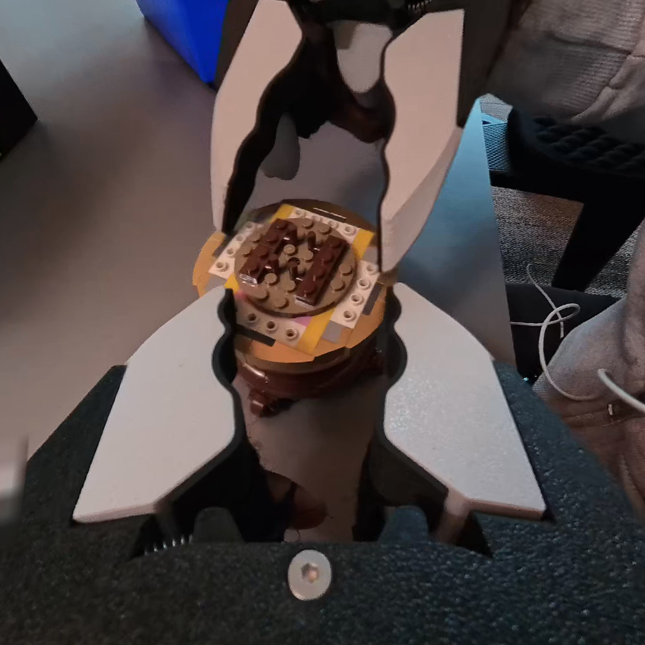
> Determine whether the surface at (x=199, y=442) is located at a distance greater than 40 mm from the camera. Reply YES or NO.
YES
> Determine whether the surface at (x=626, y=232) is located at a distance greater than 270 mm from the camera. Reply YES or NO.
YES
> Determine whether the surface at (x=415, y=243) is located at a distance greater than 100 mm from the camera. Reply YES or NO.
YES
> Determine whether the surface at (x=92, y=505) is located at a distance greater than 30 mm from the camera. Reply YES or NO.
YES
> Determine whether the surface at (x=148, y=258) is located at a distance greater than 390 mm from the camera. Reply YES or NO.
NO
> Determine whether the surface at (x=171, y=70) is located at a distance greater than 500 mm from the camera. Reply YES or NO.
NO
